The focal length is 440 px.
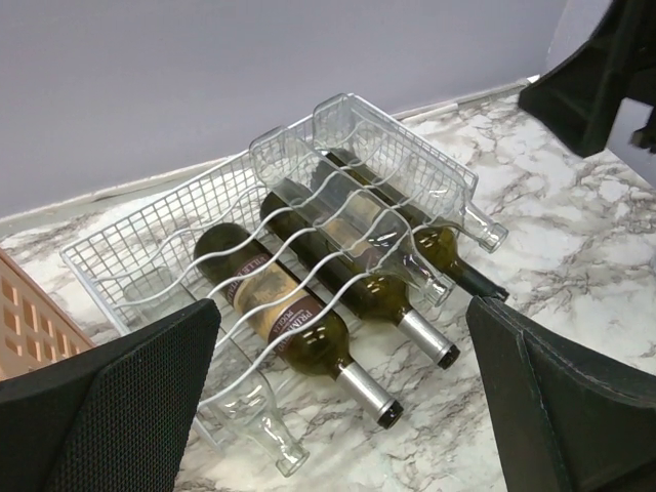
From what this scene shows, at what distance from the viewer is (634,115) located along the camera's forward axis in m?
0.704

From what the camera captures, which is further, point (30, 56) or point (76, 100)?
point (76, 100)

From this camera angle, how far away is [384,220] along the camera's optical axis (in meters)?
0.456

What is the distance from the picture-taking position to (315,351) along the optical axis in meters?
0.441

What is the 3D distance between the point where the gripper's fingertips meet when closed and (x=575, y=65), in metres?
0.212

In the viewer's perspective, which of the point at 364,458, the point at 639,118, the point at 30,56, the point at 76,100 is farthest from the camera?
the point at 639,118

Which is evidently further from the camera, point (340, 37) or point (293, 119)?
point (293, 119)

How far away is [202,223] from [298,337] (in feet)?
0.865

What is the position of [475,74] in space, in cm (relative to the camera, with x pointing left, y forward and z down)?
(-27.3, 80.4, -31.9)

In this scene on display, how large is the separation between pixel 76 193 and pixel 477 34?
2.227ft

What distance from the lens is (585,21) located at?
747mm

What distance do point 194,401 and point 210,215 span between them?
52.6 centimetres

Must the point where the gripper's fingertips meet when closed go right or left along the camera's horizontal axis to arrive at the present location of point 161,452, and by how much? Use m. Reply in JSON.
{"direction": "left", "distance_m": 0.046}

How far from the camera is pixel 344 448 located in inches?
17.52

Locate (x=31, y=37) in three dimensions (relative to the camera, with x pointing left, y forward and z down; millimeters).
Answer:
(315, 501, -223)

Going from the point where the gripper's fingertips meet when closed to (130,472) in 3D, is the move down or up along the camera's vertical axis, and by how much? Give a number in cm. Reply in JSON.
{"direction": "down", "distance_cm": 2.7}

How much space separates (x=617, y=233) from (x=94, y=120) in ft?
2.409

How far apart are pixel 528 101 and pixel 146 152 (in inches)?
21.22

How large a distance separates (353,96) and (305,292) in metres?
0.252

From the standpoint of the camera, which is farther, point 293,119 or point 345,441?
point 293,119

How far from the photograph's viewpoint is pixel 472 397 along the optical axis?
1.550 ft

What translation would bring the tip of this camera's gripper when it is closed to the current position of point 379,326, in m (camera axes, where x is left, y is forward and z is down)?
(-0.057, 0.378, 0.076)

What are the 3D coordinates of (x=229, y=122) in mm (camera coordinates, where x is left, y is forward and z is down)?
(145, 675, -183)

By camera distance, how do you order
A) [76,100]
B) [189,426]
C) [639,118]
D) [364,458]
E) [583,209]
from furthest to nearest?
[639,118], [583,209], [76,100], [364,458], [189,426]

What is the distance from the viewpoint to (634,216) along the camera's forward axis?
63.0 centimetres

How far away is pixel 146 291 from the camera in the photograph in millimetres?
550

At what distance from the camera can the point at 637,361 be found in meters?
0.495
